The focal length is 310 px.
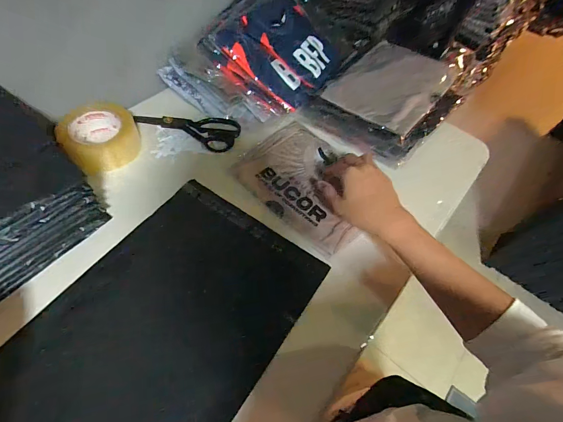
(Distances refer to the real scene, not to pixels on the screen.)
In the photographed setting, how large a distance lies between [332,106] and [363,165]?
182 millimetres

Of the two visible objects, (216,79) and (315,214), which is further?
(216,79)

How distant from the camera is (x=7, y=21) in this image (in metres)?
0.432

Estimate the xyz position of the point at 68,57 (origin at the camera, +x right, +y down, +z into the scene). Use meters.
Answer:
(-0.345, -0.249, 0.507)

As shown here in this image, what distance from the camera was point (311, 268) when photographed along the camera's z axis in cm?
46.6

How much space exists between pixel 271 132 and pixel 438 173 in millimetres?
312

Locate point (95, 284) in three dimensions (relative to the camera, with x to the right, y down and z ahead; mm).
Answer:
(-258, 102, 433)

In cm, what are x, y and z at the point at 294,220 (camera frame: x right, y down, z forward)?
(2.2, 1.6, 51.1)

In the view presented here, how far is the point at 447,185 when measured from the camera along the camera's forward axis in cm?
53.0

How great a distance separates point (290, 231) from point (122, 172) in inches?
11.79

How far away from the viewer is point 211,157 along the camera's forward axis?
0.577 m

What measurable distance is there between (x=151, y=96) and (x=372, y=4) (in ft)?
2.057

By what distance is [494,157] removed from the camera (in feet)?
5.761

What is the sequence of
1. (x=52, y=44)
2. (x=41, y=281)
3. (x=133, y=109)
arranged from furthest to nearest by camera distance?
(x=133, y=109) > (x=52, y=44) > (x=41, y=281)

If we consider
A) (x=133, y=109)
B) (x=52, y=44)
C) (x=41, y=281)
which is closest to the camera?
(x=41, y=281)

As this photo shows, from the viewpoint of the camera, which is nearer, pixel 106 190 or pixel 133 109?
pixel 106 190

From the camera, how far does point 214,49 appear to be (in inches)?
21.72

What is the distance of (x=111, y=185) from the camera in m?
0.515

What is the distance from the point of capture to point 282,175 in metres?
0.555

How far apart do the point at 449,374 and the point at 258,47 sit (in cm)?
117.0

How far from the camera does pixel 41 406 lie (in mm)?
356

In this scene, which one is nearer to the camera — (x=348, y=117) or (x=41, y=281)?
(x=41, y=281)

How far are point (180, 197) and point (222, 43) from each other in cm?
28.0
